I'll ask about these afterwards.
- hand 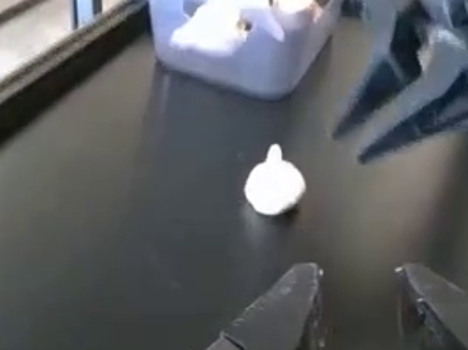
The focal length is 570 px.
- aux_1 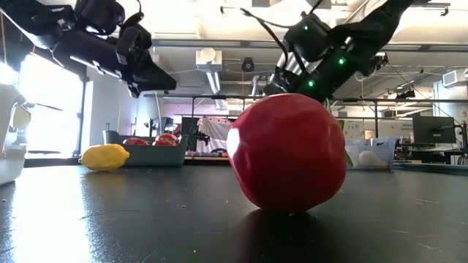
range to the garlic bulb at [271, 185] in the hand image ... 0.36 meters
